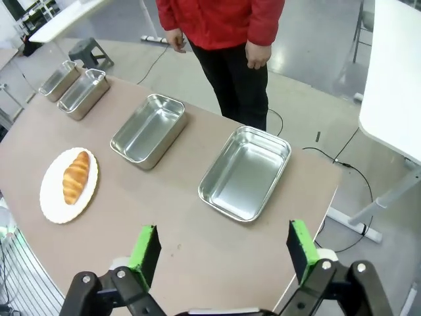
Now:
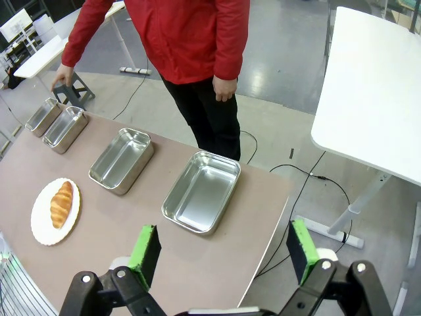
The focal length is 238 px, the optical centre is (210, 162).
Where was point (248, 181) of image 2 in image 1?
[295, 164]
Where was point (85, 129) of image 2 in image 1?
[106, 94]
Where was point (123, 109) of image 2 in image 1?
[143, 78]
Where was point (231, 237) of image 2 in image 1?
[275, 227]
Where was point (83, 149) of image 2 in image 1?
[103, 116]
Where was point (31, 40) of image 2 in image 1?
[48, 8]
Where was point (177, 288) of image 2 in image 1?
[209, 282]
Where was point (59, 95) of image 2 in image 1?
[76, 61]
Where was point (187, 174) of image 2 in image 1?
[227, 152]
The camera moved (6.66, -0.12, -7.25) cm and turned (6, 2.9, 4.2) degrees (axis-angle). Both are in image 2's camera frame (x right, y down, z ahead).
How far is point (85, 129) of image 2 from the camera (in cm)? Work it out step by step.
Same point in image 1: (106, 94)
Lens distortion: too large to triangulate
Depth ~ 79.1 cm
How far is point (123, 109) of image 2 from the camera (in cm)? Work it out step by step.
Same point in image 1: (143, 78)
Lens distortion: too large to triangulate
Depth ~ 224.4 cm
